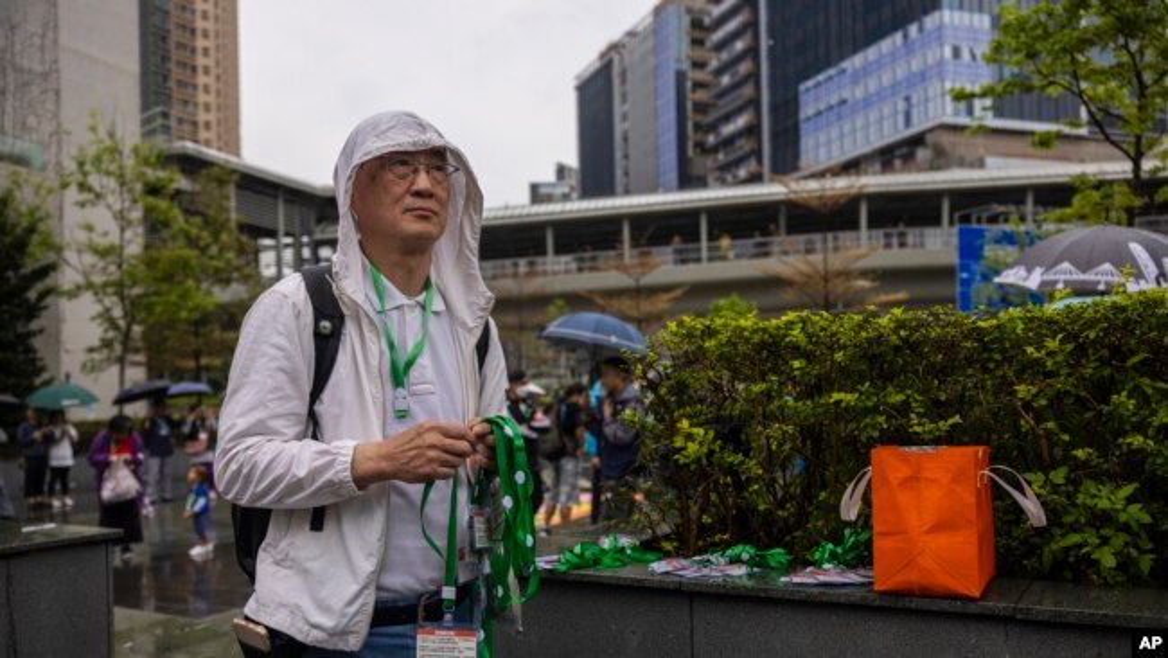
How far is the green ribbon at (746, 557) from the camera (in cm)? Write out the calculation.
Opposite edges: (712, 552), (791, 561)
Physical span ≈ 34.8 cm
Apparent span = √((791 − 712)² + (561 − 552)²) = 80 px
Focal length ≈ 1010 px
Depth = focal length × physical span / apparent span = 1010 × 34.8 / 80 = 439.4 cm
